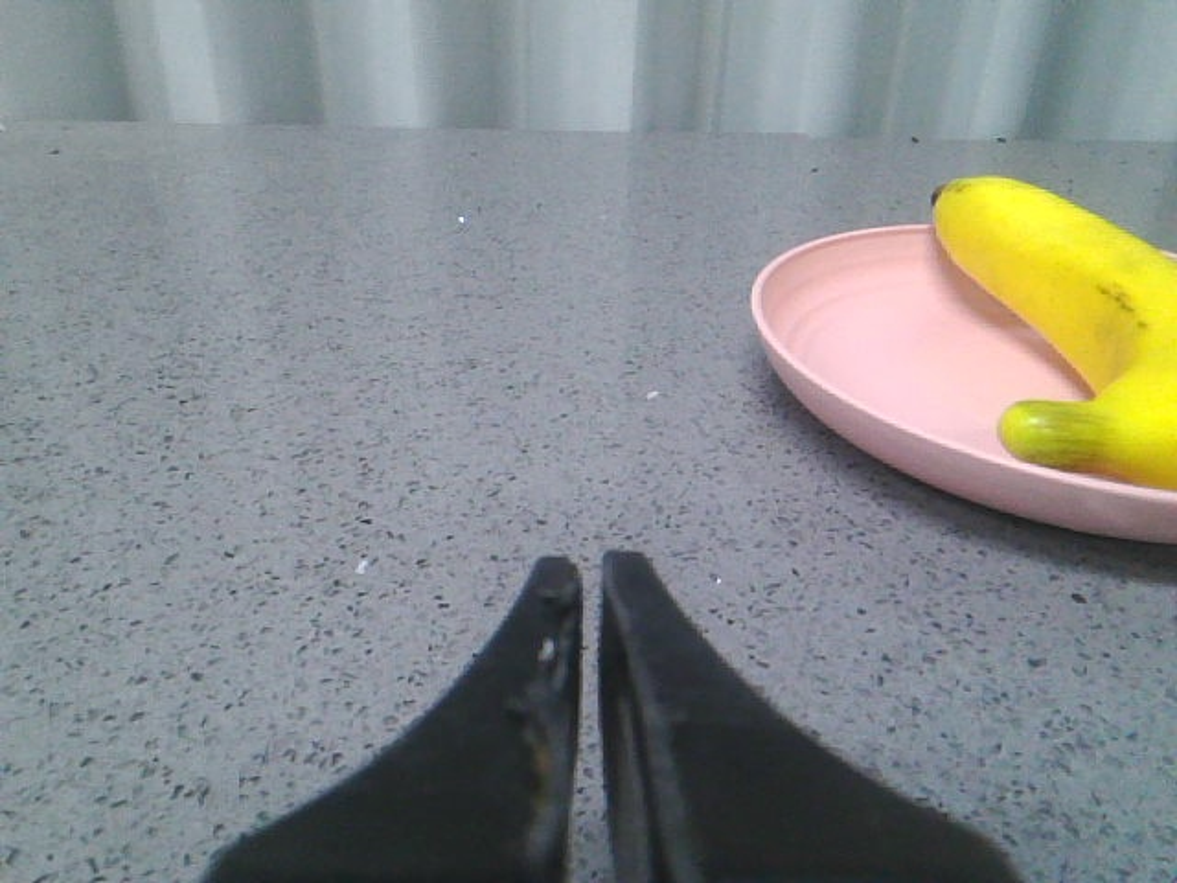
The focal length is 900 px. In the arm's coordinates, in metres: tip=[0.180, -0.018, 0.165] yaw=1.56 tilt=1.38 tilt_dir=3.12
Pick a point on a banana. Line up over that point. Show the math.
Banana: at (1078, 295)
Spot straight below the gripper: below the picture
Error right in the picture ≈ 0.162 m
Error up in the picture ≈ 0.188 m
Picture right, in the arm's axes = (cos(yaw), sin(yaw)) = (cos(1.56), sin(1.56)) = (0.011, 1.000)
Picture up, in the arm's axes = (-sin(yaw), cos(yaw)) = (-1.000, 0.011)
Move = error right × picture right + error up × picture up = 0.162 × (0.011, 1.000) + 0.188 × (-1.000, 0.011) = (-0.186, 0.164) m
Goal = tip + move = (0.180, -0.018) + (-0.186, 0.164) = (-0.006, 0.146) m
Length of the move = √((-0.186)² + 0.164²) = 0.248 m
Lined up to begin with (within 0.02 m)? 0.248 ≥ 0.02, so no
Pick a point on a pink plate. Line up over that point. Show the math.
Pink plate: at (881, 357)
Spot straight below the gripper: below the picture
Error right in the picture ≈ 0.113 m
Error up in the picture ≈ 0.207 m
Picture right, in the arm's axes = (cos(yaw), sin(yaw)) = (cos(1.56), sin(1.56)) = (0.011, 1.000)
Picture up, in the arm's axes = (-sin(yaw), cos(yaw)) = (-1.000, 0.011)
Move = error right × picture right + error up × picture up = 0.113 × (0.011, 1.000) + 0.207 × (-1.000, 0.011) = (-0.206, 0.115) m
Goal = tip + move = (0.180, -0.018) + (-0.206, 0.115) = (-0.026, 0.097) m
Length of the move = √((-0.206)² + 0.115²) = 0.236 m
Lined up to begin with (within 0.02 m)? 0.236 ≥ 0.02, so no
